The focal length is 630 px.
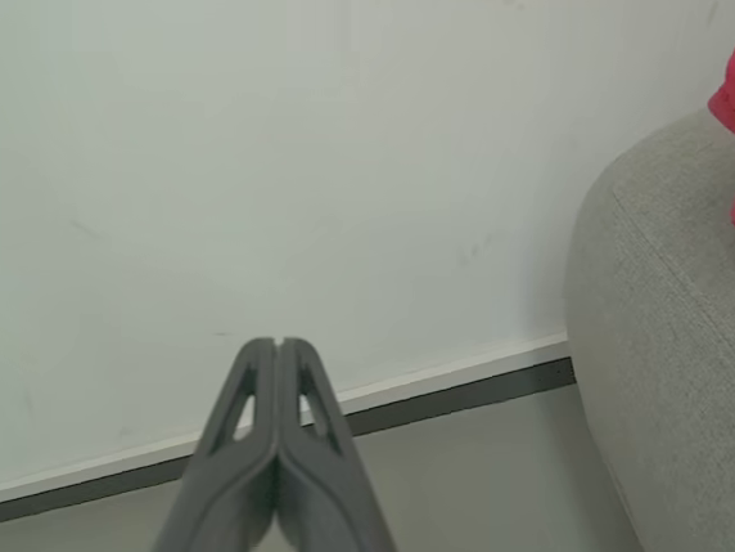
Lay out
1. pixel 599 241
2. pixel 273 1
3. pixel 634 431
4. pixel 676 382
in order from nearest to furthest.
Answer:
pixel 676 382 → pixel 634 431 → pixel 599 241 → pixel 273 1

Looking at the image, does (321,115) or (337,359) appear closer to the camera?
(321,115)

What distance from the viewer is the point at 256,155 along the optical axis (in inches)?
22.59

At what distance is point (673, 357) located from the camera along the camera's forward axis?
1.049ft

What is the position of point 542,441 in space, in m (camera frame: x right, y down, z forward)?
(0.182, 0.175, 0.676)

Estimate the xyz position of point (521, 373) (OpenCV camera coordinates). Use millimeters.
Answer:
(167, 109, 717)

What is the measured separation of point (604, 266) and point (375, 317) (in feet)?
1.02

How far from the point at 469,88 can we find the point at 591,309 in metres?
0.23

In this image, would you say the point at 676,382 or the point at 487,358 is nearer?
the point at 676,382

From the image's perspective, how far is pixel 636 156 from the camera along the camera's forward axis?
43.8cm

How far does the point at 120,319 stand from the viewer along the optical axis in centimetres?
66.5

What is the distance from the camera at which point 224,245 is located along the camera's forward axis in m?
0.62

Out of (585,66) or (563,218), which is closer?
(585,66)

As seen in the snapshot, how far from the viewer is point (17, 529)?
817 mm

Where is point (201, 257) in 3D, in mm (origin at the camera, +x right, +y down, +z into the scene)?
(-172, -19, 628)

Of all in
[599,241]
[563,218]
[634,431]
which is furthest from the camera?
[563,218]

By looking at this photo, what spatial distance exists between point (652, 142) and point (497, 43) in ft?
0.53

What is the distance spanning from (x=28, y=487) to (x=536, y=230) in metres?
0.73

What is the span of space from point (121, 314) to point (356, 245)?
27.1 centimetres

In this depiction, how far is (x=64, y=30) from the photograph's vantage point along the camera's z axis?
50.6cm

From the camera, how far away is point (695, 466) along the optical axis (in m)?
0.29

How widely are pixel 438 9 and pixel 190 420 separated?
1.741ft

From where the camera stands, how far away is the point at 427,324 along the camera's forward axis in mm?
685
